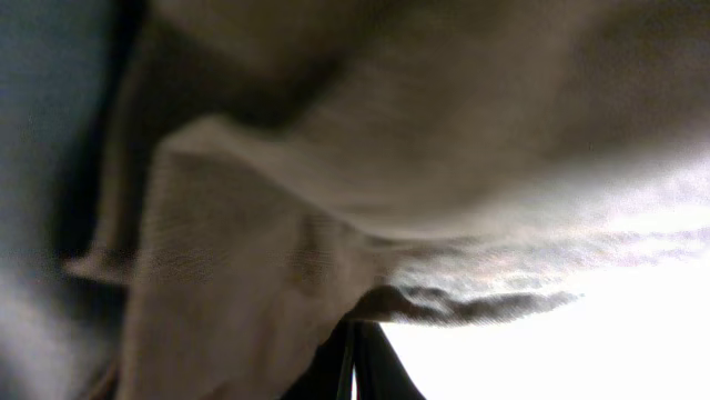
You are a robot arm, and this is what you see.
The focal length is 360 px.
1. Of the two, the point at (144, 252) and the point at (353, 286), which one is farther back?
the point at (353, 286)
2. What's the distance to the point at (212, 342) from the camera position? (Unit: inches) No need to be exact.
4 inches
3. I'd like to know the distance between the point at (254, 140) and the point at (353, 286). (Unit: inches) No need to be exact.
2 inches
4. Is the separation between the point at (254, 140) and the camera under 4.6 inches?
yep
5. What depth would a depth sensor at the camera report for the point at (280, 282)? (Unit: inches) No need to be exact.
4 inches
6. Work out how far the point at (288, 229) is from the camera's viewpoint. (Unit: inches) No need to be exact.
4 inches
7. Calculate the distance from the point at (280, 282) to the point at (276, 202). (Unit: inches) No need to be exact.
1 inch
